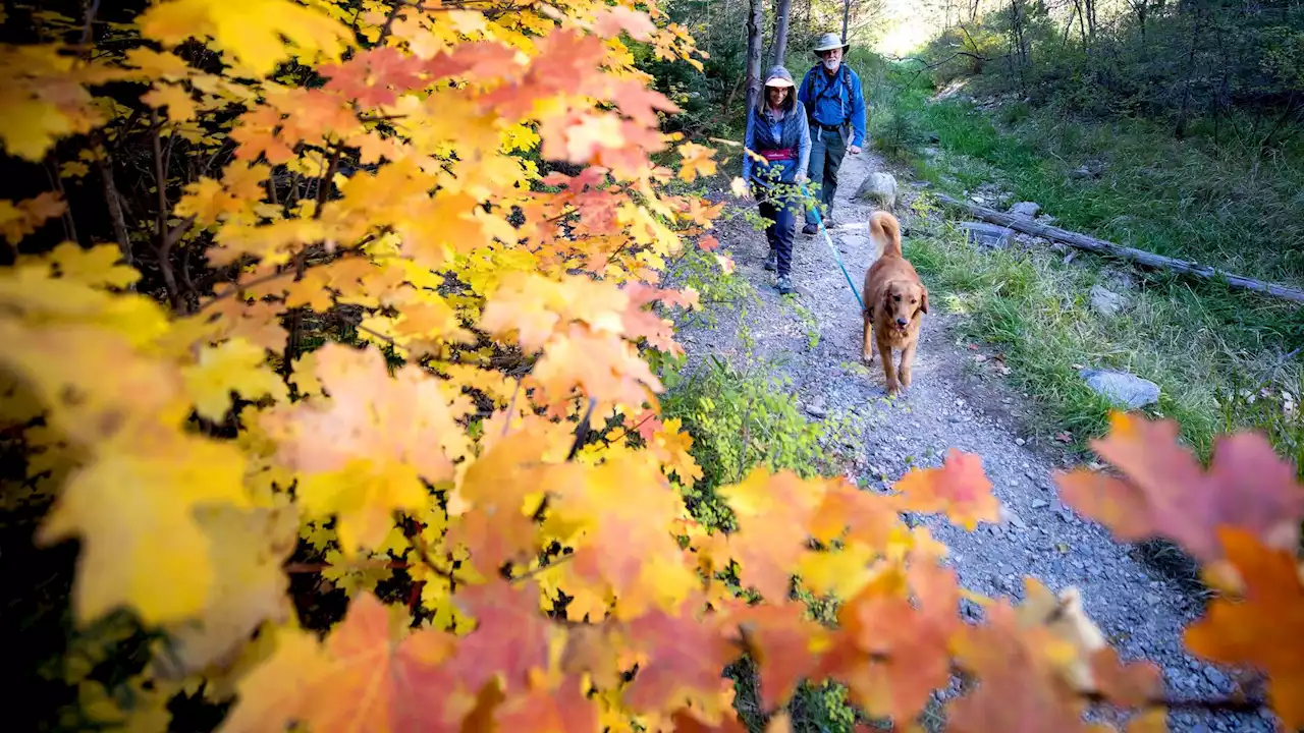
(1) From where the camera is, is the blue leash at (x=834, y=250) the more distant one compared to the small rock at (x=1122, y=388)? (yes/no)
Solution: yes
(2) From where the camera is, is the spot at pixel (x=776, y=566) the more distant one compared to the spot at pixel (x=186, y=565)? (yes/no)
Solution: yes
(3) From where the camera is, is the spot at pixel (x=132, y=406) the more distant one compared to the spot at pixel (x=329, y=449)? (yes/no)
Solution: no
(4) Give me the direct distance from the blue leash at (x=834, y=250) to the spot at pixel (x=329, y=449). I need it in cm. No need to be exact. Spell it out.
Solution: three hundred sixty-six centimetres
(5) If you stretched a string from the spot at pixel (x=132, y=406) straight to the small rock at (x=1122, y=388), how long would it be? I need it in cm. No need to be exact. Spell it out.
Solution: four hundred twenty-one centimetres
